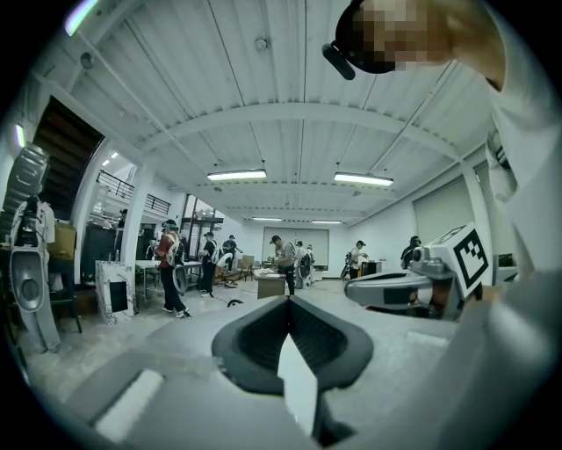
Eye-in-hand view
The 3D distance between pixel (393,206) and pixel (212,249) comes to 4.89 meters.
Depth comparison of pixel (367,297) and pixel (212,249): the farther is pixel (212,249).
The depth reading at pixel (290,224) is 5.04 meters.
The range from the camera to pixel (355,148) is 1.78 meters.
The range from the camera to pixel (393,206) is 3.09 meters.
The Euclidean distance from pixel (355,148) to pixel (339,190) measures 1.17 meters.
